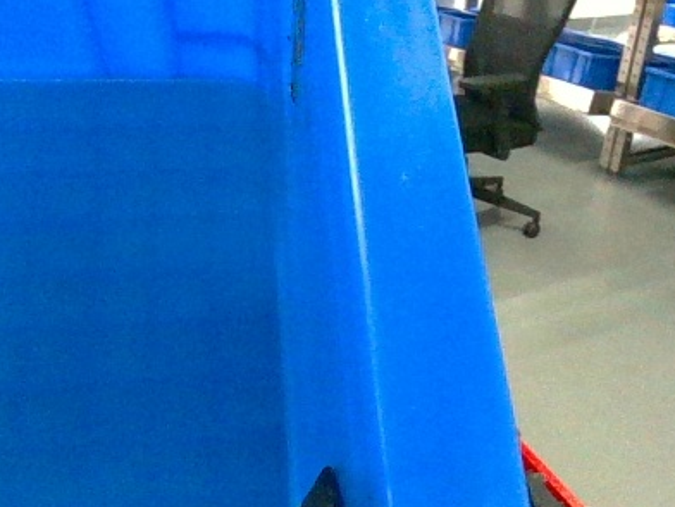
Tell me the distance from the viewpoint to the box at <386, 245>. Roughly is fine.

78 millimeters

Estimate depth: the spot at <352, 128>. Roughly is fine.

86 millimeters

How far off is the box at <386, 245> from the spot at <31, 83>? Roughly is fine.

233 millimeters

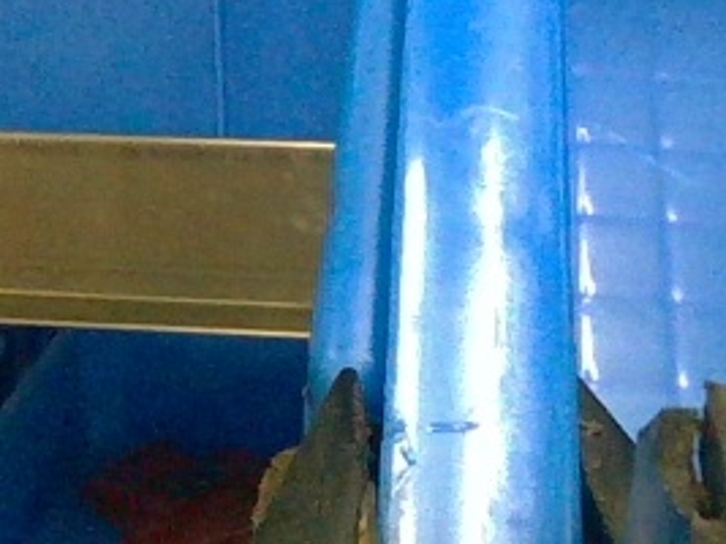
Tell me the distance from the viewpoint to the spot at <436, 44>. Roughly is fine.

109 millimeters

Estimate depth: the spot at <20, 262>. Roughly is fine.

525 millimeters

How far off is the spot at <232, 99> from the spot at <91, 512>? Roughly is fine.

733 millimeters

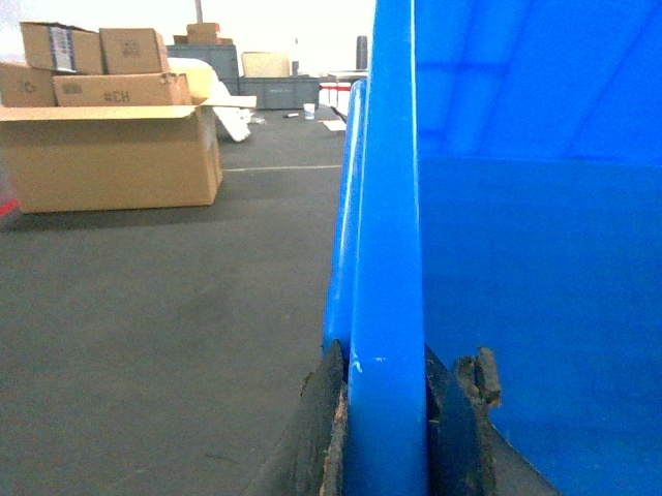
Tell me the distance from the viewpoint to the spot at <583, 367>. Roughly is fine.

245 millimeters

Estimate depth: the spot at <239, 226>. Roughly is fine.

987 millimeters

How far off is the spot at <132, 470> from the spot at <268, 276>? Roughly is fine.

410 millimeters

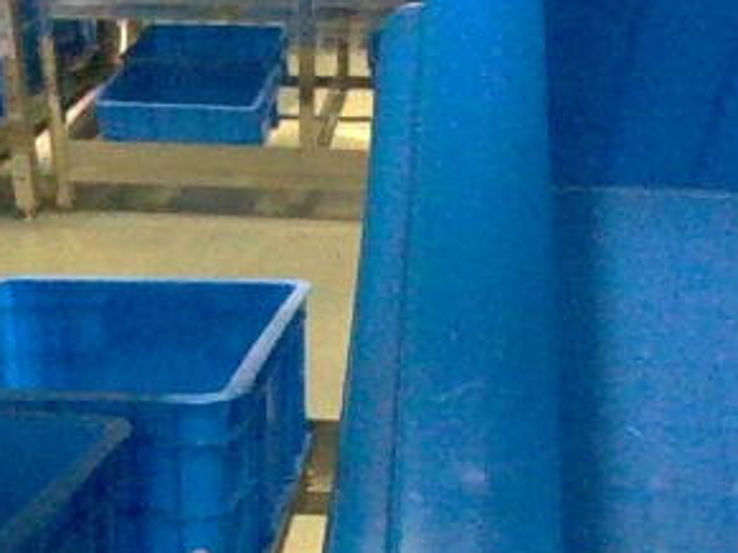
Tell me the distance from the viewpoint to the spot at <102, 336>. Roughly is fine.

996 millimeters

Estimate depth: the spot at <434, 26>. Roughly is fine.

141 millimeters

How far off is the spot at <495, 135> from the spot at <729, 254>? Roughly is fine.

203 millimeters

